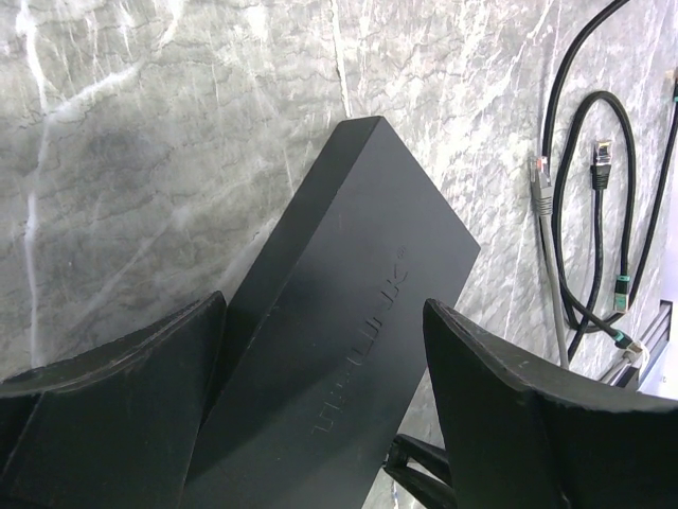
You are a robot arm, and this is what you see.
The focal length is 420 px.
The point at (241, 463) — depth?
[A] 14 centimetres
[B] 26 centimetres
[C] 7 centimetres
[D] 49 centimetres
[A]
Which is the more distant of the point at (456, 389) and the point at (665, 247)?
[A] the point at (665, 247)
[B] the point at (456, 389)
[A]
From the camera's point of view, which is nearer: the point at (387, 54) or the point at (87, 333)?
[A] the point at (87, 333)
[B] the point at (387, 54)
[A]
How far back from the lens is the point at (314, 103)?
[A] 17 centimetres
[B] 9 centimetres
[A]
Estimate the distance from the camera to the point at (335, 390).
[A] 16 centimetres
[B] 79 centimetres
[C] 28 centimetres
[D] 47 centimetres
[A]
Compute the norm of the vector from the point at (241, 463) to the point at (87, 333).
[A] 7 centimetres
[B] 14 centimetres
[A]
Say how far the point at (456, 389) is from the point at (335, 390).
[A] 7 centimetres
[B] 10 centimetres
[A]
